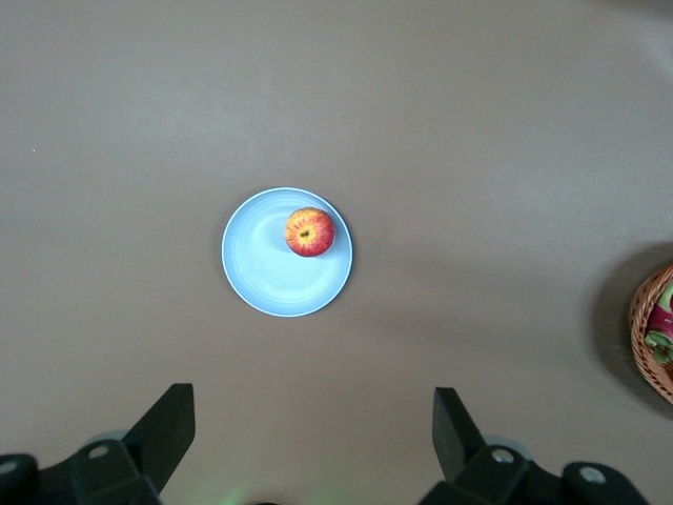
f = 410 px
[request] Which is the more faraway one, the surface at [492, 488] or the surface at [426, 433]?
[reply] surface at [426, 433]
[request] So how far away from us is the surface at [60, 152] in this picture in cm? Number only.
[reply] 62.6
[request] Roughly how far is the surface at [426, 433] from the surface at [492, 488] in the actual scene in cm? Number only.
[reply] 66.1
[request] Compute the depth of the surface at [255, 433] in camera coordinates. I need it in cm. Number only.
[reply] 69.7
